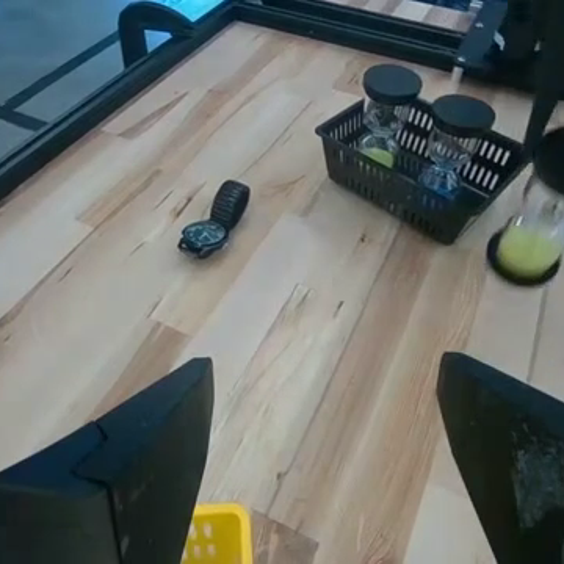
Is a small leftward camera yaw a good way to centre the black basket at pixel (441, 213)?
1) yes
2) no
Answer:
2
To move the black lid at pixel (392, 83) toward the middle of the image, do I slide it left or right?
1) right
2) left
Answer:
2
